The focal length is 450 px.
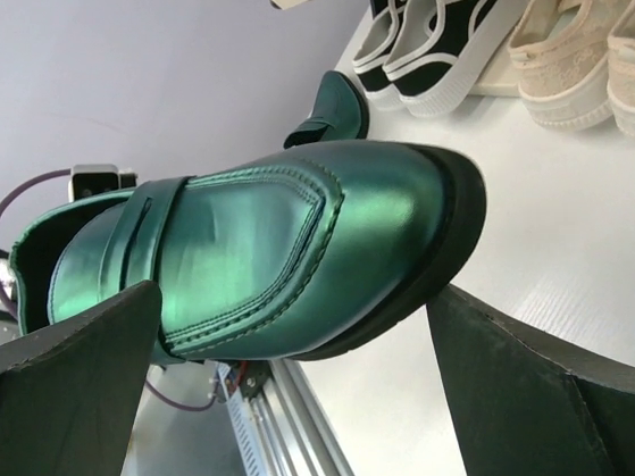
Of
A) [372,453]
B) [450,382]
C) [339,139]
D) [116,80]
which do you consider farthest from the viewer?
[116,80]

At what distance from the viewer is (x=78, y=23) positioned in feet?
2.354

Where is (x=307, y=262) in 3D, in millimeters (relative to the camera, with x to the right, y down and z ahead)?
(-3, 8, 141)

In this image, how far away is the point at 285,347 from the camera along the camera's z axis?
0.156m

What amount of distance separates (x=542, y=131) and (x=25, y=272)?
0.453 m

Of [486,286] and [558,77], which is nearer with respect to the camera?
[558,77]

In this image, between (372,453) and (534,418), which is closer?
(534,418)

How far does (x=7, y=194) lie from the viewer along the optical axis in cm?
78.8

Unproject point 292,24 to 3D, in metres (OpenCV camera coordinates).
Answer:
(-0.048, -0.412, 0.845)

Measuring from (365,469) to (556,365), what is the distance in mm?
447

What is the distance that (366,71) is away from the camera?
0.546 m

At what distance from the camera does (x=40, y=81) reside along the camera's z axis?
2.401 ft

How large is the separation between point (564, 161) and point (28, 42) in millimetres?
799

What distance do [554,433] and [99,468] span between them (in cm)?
9.7

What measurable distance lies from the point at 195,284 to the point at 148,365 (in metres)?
0.047

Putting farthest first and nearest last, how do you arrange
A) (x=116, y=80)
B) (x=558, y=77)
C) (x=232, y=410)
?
(x=116, y=80), (x=232, y=410), (x=558, y=77)

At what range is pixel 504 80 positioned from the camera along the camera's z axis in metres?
0.467

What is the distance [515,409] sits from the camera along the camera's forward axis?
0.299 feet

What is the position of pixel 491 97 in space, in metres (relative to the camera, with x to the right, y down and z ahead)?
(0.198, -0.161, 0.508)

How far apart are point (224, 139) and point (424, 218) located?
824mm

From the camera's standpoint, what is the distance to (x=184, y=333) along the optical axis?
0.176 m

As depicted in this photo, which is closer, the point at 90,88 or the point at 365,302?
the point at 365,302

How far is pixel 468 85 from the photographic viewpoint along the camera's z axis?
48.6 centimetres
